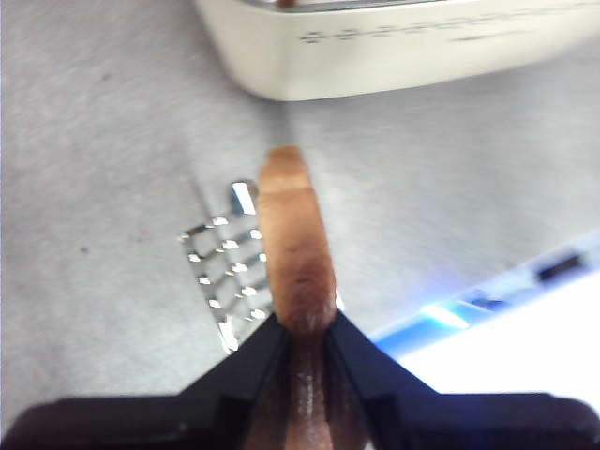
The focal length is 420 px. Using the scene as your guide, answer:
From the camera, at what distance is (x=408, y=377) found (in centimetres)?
8.5

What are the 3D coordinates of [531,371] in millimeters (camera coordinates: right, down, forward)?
(182, 119, 348)

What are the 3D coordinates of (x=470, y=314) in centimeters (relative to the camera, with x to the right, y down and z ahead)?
(13.0, 7.1, 34.0)

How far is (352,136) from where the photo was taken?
0.316 meters

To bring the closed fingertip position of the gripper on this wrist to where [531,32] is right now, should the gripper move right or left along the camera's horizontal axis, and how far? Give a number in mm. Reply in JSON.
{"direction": "right", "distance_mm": 109}

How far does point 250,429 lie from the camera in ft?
0.240

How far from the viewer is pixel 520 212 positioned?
332 mm

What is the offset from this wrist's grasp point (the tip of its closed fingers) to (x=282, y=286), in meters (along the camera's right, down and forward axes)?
(-0.006, -0.012, -0.026)

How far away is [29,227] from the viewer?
0.304 meters

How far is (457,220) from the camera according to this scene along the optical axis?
329 millimetres

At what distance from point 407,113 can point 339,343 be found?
25.4 centimetres

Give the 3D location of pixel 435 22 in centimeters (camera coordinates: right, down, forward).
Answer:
(5.0, -7.9, 16.7)

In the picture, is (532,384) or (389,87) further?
(532,384)

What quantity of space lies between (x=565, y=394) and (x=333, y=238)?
0.235 m

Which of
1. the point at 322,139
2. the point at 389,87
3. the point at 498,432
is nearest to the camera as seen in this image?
the point at 498,432

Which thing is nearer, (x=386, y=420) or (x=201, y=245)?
(x=386, y=420)

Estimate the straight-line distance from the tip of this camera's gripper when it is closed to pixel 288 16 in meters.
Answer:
0.096

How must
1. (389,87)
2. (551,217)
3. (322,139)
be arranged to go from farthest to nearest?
1. (551,217)
2. (322,139)
3. (389,87)

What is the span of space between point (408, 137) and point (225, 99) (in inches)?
5.40

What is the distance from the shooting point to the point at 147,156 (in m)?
0.306

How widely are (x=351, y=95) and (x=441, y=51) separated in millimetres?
87

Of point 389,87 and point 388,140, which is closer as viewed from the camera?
point 389,87

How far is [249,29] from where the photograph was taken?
15.9cm

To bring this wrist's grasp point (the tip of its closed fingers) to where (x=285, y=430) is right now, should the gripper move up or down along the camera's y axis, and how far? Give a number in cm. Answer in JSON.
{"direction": "down", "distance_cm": 2.5}

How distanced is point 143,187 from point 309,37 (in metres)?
0.191

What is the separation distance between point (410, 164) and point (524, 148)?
3.52 inches

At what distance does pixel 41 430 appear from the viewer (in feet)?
0.172
